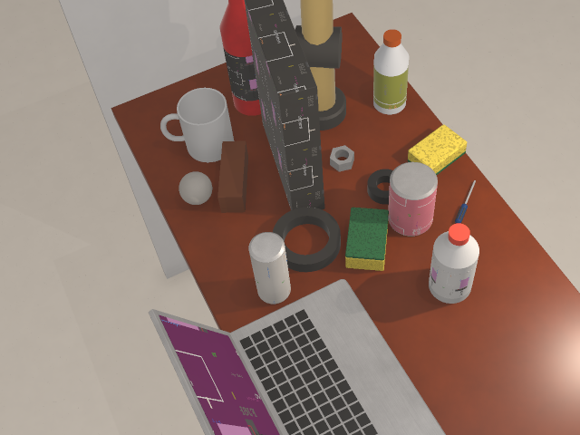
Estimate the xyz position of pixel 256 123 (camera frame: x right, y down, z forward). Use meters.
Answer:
(-0.061, -0.173, 1.515)

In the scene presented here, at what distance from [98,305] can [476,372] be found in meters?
1.34

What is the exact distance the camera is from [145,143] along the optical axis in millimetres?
1507

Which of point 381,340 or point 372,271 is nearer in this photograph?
point 381,340

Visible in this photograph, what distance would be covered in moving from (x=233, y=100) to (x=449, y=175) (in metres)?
0.42

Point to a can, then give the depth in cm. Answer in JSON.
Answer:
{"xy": [270, 267], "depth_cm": 120.5}

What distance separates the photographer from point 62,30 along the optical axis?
2.93 meters

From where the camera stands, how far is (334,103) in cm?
148.2

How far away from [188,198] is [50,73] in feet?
5.34

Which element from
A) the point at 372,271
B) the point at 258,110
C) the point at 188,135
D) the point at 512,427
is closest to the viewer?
the point at 512,427

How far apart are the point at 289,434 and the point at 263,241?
278 millimetres

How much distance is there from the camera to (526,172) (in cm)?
243.1

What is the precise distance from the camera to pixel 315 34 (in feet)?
4.38

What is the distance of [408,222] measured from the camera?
51.85 inches

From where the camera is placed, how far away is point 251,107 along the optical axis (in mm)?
1508

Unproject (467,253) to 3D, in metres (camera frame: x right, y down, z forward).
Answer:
(0.255, 0.052, 1.185)

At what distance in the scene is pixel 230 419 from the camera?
107.4 cm

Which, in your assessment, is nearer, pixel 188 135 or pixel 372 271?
pixel 372 271
